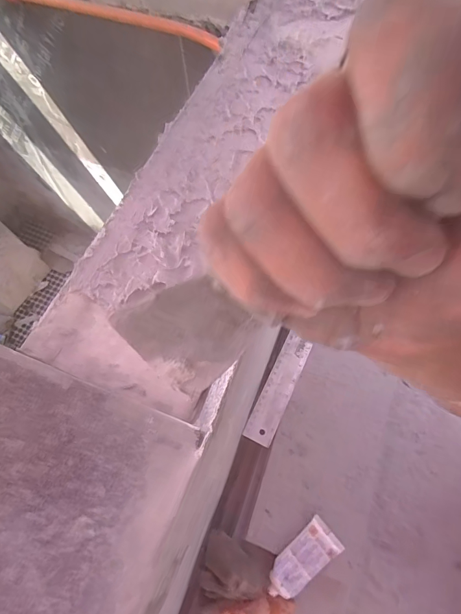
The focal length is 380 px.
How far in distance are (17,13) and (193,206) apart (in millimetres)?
833

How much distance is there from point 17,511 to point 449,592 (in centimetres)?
58.7

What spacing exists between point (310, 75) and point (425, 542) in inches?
24.55

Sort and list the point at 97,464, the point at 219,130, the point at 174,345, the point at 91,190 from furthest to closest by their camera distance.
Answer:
the point at 91,190 > the point at 219,130 > the point at 97,464 > the point at 174,345

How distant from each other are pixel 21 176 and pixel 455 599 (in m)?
1.699

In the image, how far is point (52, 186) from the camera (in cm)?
142.4

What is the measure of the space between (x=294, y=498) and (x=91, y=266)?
394mm

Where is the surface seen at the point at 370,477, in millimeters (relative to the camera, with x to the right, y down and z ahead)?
(184, 224, 511)

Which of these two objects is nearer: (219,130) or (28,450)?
(28,450)

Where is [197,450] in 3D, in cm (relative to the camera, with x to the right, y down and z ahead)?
(-1.8, 7.9, 21.2)

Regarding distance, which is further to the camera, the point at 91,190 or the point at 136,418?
the point at 91,190

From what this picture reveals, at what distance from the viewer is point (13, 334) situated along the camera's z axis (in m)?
1.490

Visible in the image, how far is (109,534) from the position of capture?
19.4cm

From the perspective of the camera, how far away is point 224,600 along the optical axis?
0.425m

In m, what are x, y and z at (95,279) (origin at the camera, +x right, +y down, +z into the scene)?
(-0.103, -0.021, 0.287)

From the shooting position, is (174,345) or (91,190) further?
(91,190)

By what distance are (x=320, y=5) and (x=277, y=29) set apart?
7.8 centimetres

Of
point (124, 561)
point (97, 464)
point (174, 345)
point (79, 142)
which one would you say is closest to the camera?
point (174, 345)

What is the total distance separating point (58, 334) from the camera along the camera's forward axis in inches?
10.58

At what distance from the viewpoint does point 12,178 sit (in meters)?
1.469

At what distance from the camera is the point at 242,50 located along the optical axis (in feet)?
1.351

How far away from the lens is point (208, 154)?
1.121ft

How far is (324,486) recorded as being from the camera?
0.507 meters
